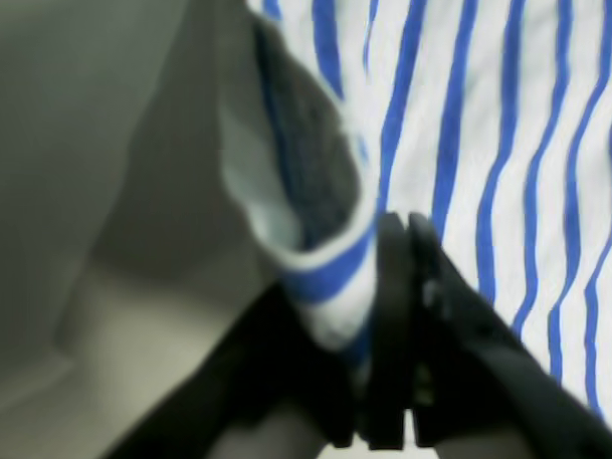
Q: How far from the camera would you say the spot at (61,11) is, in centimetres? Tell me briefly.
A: Around 16.4cm.
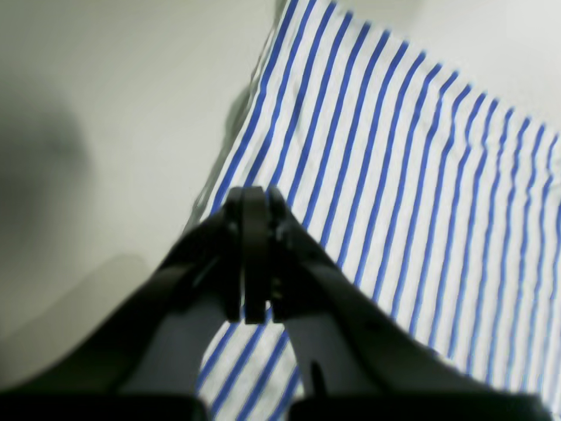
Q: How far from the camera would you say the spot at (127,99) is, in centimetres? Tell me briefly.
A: Around 22.1cm.
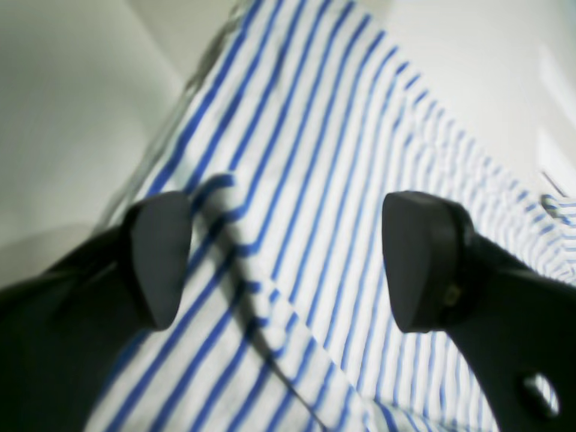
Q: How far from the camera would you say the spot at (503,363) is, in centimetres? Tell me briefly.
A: Around 6.7cm.
